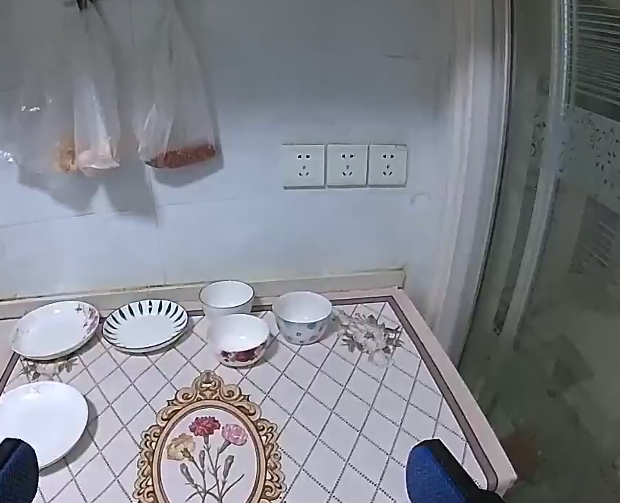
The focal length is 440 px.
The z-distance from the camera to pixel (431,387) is 73.5 cm.
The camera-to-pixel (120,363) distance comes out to 75.4 cm.
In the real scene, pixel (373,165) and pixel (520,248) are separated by 33.7 cm, point to point.
